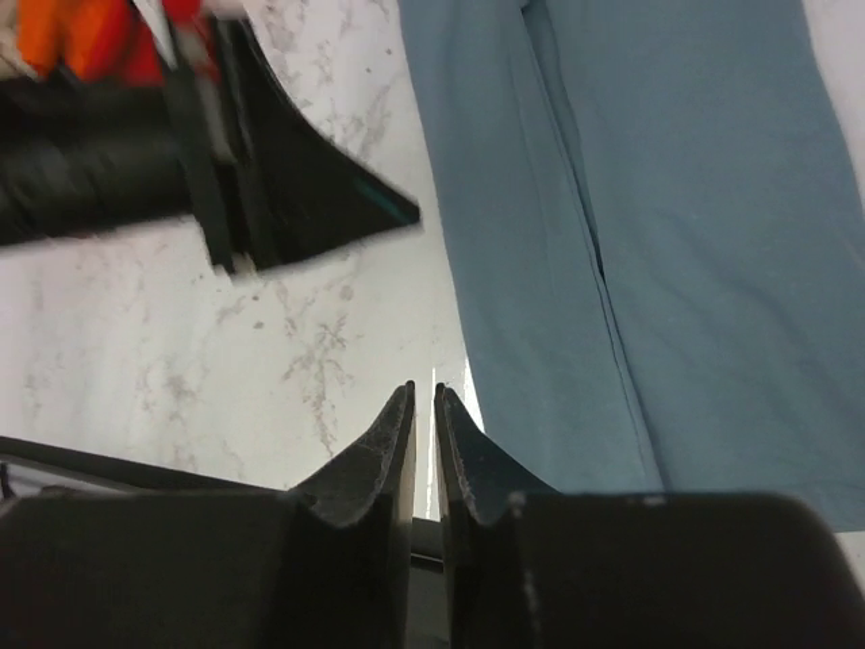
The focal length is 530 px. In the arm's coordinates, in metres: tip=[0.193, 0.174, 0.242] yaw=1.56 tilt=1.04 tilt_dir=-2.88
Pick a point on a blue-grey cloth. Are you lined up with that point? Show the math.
Blue-grey cloth: at (650, 203)
Spot straight below the gripper: (568, 391)
Gap right in the picture ≈ 0.059 m
Gap up in the picture ≈ 0.122 m
Picture right, in the arm's axes = (cos(yaw), sin(yaw)) = (cos(1.56), sin(1.56)) = (0.011, 1.000)
Picture up, in the arm's axes = (-sin(yaw), cos(yaw)) = (-1.000, 0.011)
Move = gap right × picture right + gap up × picture up = 0.059 × (0.011, 1.000) + 0.122 × (-1.000, 0.011) = (-0.121, 0.060) m
New position = tip + move = (0.193, 0.174) + (-0.121, 0.060) = (0.072, 0.234) m
Distance to move = √((-0.121)² + 0.060²) = 0.135 m
Lined up (within 0.02 m)? 0.135 ≥ 0.02, so no
